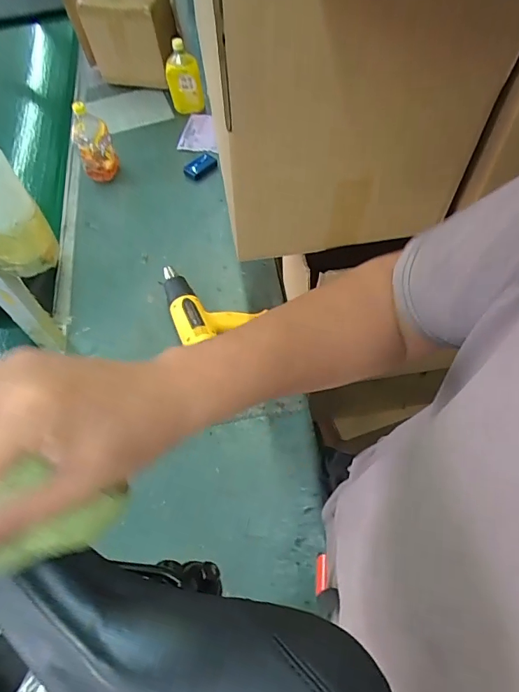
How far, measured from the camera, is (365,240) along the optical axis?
26.85 inches

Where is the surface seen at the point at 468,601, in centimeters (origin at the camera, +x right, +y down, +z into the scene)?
(10.6, 13.0, 22.4)

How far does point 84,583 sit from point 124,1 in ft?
6.210

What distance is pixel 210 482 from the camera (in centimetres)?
81.7

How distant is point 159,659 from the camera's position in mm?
209

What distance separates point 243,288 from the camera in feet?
3.433

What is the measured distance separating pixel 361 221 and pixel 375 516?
0.437 metres

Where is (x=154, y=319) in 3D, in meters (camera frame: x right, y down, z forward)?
(-0.243, -0.061, 1.024)

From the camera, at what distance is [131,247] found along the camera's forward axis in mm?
1149

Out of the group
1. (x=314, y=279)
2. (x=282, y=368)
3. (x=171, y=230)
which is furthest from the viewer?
(x=171, y=230)

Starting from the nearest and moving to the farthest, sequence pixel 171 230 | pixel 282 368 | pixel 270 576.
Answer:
pixel 282 368, pixel 270 576, pixel 171 230

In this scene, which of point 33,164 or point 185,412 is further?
point 33,164

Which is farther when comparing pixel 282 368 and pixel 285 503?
pixel 285 503

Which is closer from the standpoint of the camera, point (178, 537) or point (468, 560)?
point (468, 560)

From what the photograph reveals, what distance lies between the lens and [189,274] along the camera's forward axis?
1088 mm

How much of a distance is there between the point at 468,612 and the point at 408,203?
22.10 inches

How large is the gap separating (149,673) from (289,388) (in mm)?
198

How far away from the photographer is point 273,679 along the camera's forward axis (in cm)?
18.9

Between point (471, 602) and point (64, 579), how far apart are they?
20.8 centimetres

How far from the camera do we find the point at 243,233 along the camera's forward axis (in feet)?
2.026

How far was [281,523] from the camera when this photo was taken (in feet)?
2.570

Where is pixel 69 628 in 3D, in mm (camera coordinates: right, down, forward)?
(-94, 139, 217)

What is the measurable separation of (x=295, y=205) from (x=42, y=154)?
1247 mm
